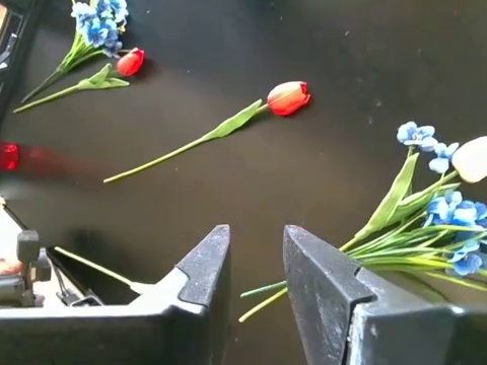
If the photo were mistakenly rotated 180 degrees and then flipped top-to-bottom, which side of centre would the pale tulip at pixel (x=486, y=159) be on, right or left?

left

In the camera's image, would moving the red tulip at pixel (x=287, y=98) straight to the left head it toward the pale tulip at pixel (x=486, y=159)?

no

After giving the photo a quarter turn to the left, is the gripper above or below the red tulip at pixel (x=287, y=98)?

below

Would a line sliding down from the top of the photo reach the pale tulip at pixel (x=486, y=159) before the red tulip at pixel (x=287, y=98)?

no

